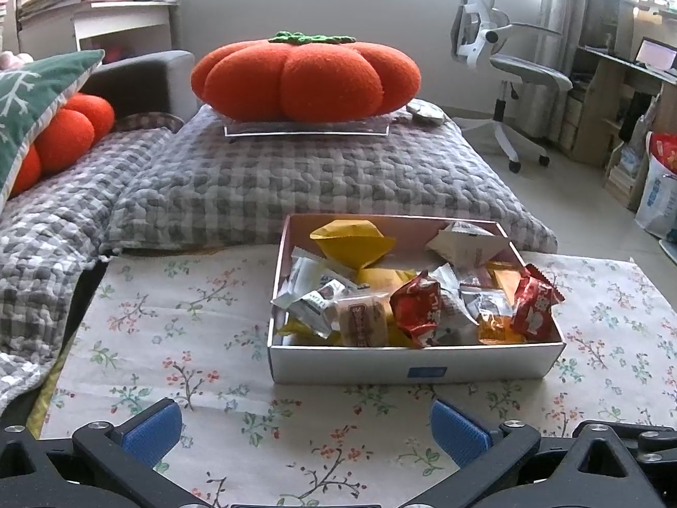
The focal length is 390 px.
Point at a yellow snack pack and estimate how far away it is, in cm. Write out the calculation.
Position in the image: (356, 244)
Opposite edges: (327, 223), (377, 260)
Apparent size = sqrt((377 - 327)^2 + (260 - 223)^2) = 62 px
Physical size: about 5.6 cm
Distance from the camera = focal length * physical size / apparent size = 390 * 5.6 / 62 = 35.2 cm
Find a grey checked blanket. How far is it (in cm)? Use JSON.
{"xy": [213, 191], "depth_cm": 42.8}
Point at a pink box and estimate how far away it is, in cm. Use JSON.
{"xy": [325, 365], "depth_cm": 29.4}
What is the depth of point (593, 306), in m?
0.38
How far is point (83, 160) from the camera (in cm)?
53.6
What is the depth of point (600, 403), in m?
0.28
